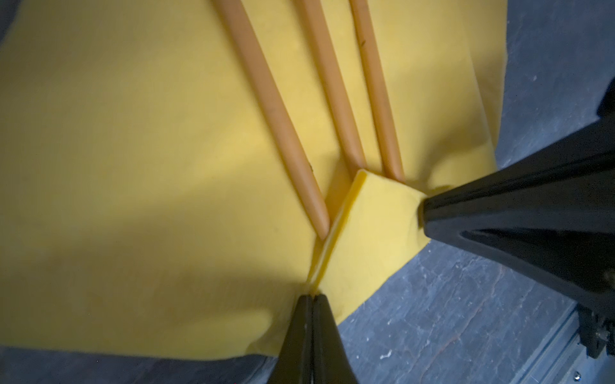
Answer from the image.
Q1. Next, the distance between the spot at x=435, y=95 and the paper napkin at x=133, y=173.
A1. Straight line: 5.3 in.

Q2. Would you say the spot at x=192, y=77 sits under 4.6 in away from the camera? (yes/no)
A2. yes

Q3. Which has the lower depth value, the paper napkin at x=133, y=173 or the spot at x=435, y=95?
A3. The paper napkin at x=133, y=173, by the look of it.

